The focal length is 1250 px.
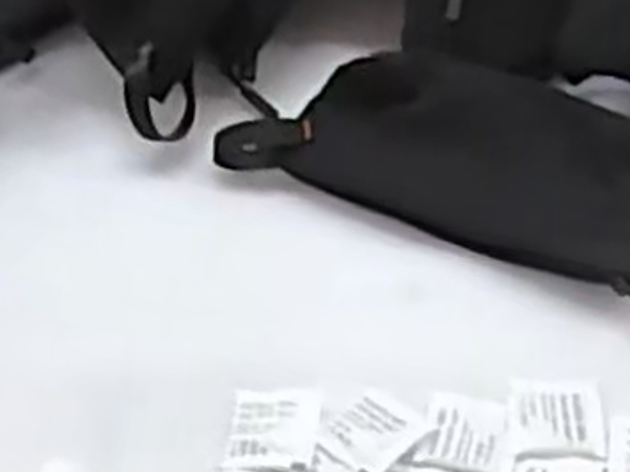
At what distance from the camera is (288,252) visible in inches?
24.27

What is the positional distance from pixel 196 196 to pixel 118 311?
7.7cm

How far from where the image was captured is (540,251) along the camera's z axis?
0.59 m

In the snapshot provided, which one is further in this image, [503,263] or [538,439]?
[503,263]

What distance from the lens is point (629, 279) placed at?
57.7 cm

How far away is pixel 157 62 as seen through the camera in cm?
66.7

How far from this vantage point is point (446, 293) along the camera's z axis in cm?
58.7

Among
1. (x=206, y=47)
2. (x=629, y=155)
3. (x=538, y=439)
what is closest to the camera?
(x=538, y=439)

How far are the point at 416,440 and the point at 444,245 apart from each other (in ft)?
0.37

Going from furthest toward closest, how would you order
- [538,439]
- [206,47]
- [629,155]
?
[206,47], [629,155], [538,439]

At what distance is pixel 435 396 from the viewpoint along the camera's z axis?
1.806 feet

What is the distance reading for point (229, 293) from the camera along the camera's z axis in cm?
60.4

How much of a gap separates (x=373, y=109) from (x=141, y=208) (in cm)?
12.8

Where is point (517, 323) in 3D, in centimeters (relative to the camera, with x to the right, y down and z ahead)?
(9.4, 4.1, 57.4)

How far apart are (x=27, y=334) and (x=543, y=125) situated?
0.27 metres

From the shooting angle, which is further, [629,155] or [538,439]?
[629,155]

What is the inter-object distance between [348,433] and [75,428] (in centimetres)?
12.0

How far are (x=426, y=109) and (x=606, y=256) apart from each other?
0.12 m

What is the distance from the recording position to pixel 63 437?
1.831 ft

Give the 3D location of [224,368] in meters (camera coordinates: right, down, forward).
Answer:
(-0.040, 0.060, 0.576)

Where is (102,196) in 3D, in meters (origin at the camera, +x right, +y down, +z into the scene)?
(-0.106, -0.020, 0.653)

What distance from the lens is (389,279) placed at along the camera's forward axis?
0.60 metres

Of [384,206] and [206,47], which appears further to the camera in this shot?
[206,47]
